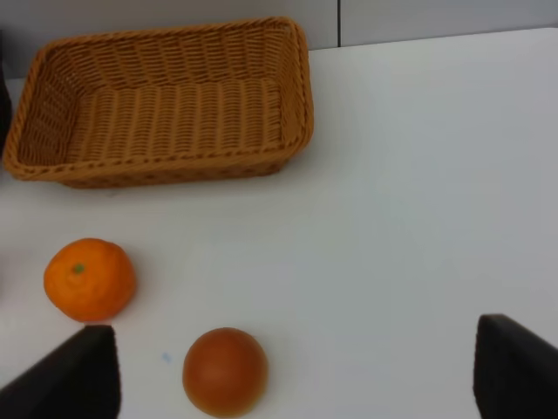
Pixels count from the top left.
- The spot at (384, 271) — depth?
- 47.3cm
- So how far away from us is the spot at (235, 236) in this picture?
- 50.6cm
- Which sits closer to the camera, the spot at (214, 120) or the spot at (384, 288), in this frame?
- the spot at (384, 288)
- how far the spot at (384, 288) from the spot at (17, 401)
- 40.3cm
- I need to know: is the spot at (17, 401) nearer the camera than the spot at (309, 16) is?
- yes
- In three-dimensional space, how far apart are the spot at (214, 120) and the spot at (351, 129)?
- 14.6cm
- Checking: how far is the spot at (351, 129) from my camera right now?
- 56.0cm
